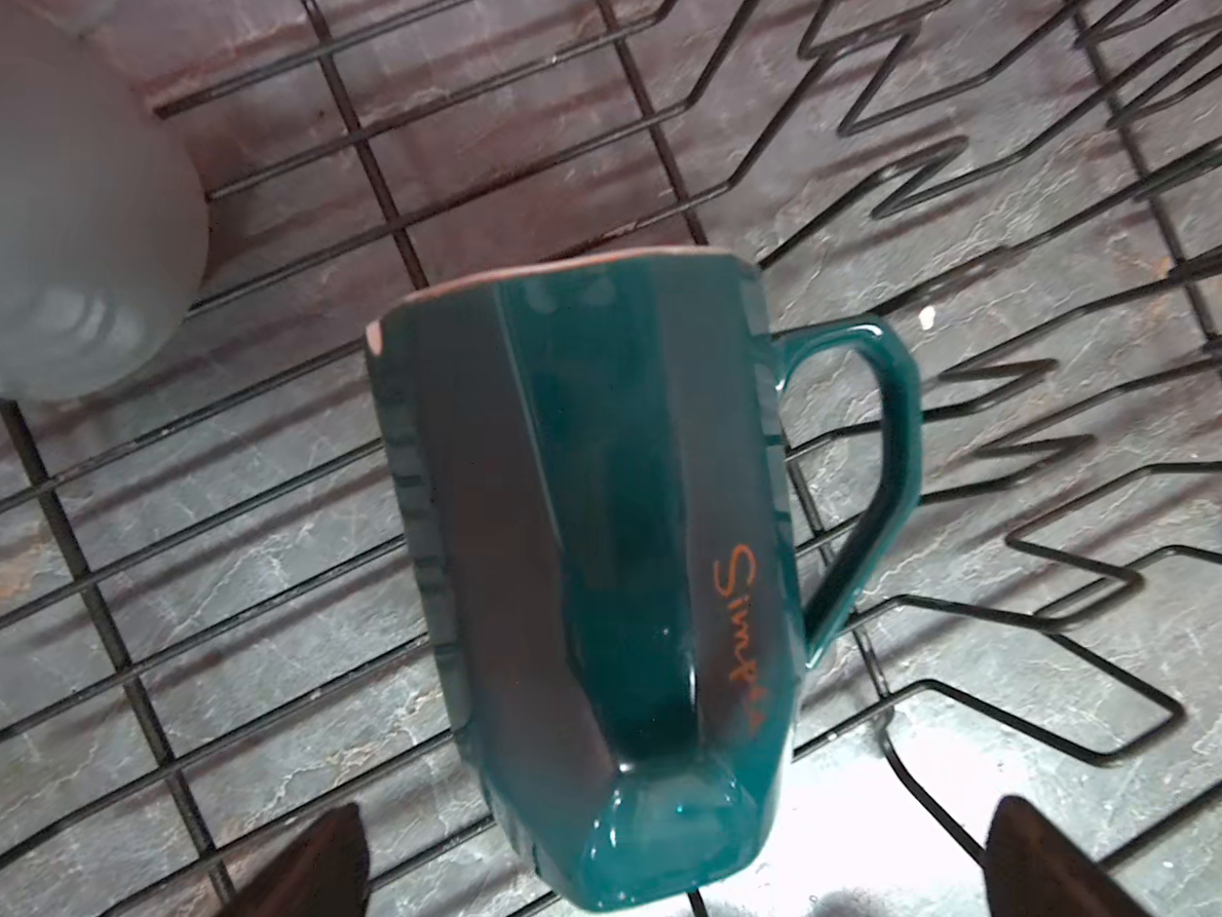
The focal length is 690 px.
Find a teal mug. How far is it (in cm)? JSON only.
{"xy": [604, 528], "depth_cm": 11.7}
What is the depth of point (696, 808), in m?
0.124
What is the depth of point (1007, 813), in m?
0.091
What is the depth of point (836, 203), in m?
0.237
